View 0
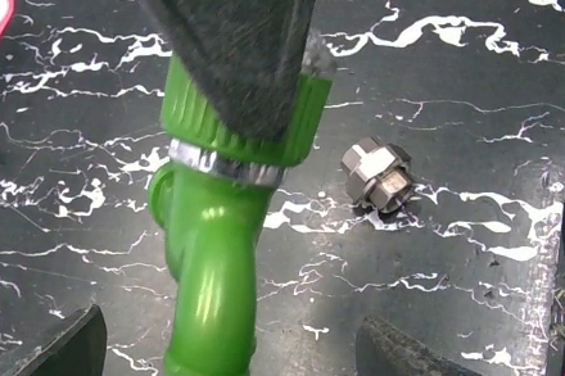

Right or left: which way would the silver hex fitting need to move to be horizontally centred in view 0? Left
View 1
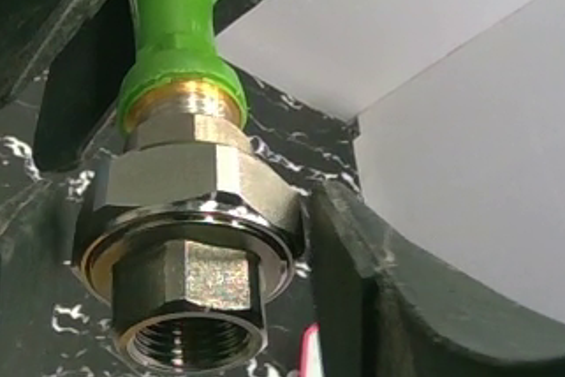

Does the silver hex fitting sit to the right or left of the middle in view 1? Left
